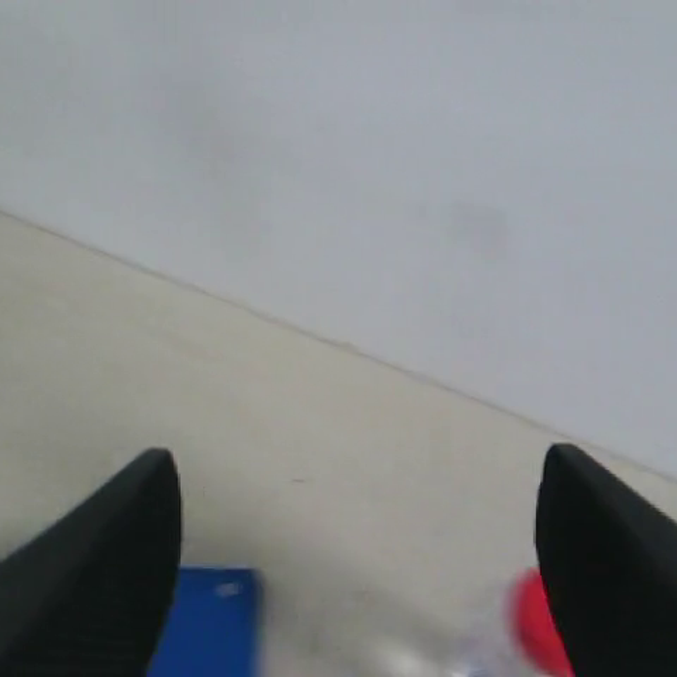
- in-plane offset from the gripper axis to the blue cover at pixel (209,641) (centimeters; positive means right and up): (-8.8, -26.5)
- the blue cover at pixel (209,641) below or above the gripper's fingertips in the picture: below
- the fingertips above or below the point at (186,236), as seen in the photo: below
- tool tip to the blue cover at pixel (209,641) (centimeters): 36.0
